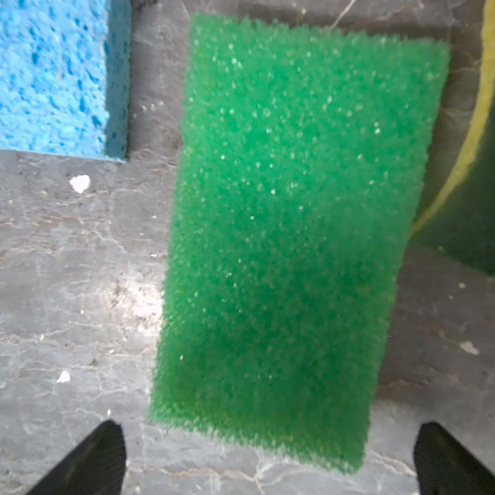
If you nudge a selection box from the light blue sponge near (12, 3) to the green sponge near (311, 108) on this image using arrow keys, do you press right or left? Right
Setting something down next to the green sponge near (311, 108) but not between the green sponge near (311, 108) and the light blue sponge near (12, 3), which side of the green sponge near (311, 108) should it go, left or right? Right
